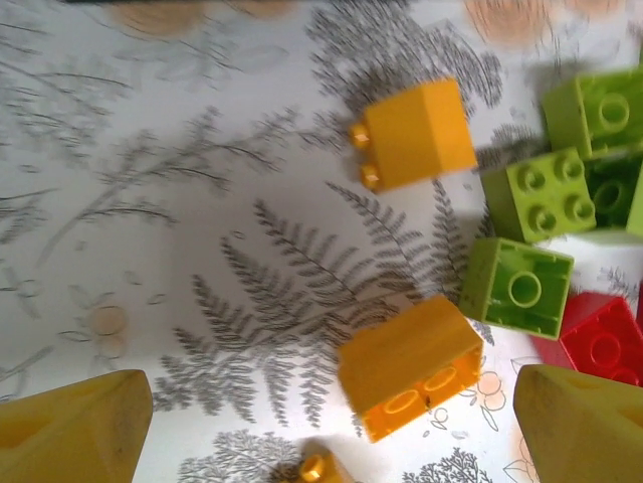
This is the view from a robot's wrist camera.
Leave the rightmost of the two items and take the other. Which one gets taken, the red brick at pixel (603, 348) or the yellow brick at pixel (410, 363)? the yellow brick
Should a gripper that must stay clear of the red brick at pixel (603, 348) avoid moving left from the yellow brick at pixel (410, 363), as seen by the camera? no
